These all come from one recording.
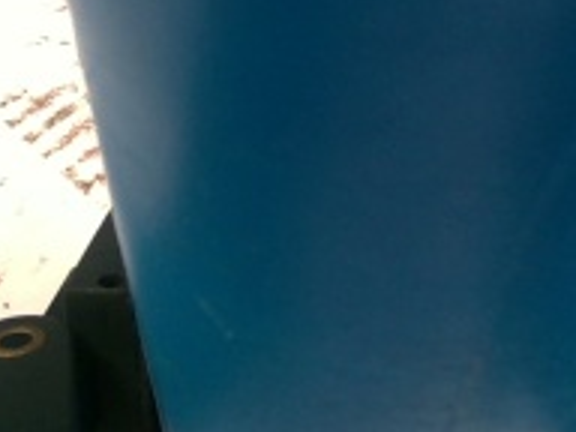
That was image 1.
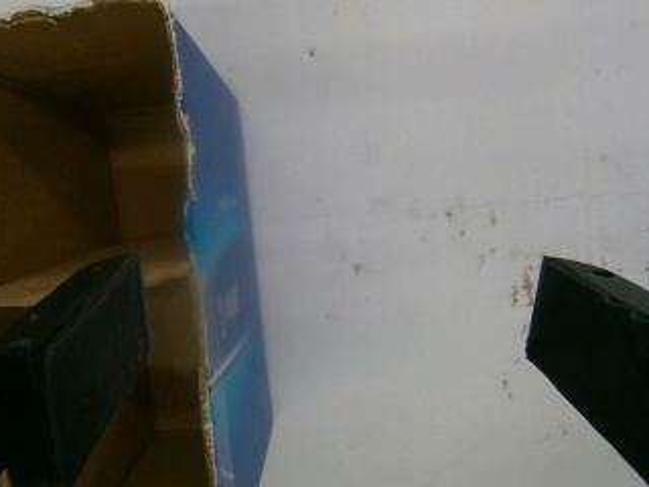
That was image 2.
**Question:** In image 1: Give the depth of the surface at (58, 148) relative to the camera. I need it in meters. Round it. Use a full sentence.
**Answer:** In camera coordinates, the surface at (58, 148) has a depth of 0.22 meters.

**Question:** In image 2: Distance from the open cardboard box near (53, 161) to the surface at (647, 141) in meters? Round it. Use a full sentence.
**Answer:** Going straight from the surface at (647, 141) to the open cardboard box near (53, 161) covers 0.39 meters.

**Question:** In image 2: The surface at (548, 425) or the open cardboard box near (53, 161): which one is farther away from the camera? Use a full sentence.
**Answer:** Of the two, the surface at (548, 425) and the open cardboard box near (53, 161), the farther is the surface at (548, 425).

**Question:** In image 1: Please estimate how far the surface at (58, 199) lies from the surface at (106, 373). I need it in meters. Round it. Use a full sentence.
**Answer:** Taking depth into account, the surface at (58, 199) and the surface at (106, 373) are 0.14 meters apart.

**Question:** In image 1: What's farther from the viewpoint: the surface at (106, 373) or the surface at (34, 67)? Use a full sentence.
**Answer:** Between the surface at (106, 373) and the surface at (34, 67), the more distant from the lens is the surface at (34, 67).

